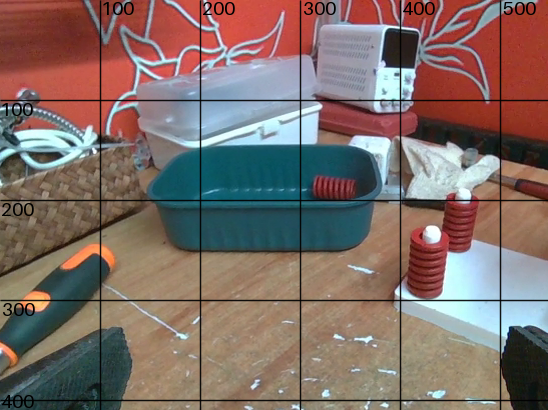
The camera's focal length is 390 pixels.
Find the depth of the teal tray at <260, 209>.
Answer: Roughly 37.1 centimetres from the viewpoint.
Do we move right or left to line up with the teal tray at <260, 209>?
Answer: Confirmed: left.
